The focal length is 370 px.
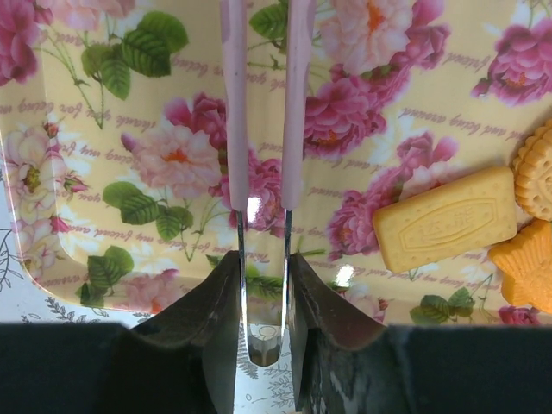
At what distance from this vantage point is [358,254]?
0.561 ft

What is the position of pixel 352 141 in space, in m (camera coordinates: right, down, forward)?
(0.029, -0.025, 0.143)

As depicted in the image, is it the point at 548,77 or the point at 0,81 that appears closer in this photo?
the point at 0,81

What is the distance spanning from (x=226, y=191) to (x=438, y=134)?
85 mm

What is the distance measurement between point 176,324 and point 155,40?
0.307 feet

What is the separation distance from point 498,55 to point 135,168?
13.7 centimetres

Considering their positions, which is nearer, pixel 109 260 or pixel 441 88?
pixel 441 88

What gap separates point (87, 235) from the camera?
15.7 cm

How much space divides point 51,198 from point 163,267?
54mm

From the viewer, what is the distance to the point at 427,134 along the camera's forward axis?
14.3 centimetres

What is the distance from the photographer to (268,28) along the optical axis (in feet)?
0.40

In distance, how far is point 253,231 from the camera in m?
0.16

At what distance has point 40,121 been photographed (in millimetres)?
130

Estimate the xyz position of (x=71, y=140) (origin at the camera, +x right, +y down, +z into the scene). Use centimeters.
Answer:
(-7.6, -2.5, 13.6)

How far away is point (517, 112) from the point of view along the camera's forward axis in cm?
14.2

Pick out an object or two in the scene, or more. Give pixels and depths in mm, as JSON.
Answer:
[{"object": "floral tray", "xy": [70, 172], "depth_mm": 142}]

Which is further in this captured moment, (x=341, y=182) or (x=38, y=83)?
(x=341, y=182)

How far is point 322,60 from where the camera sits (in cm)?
12.8
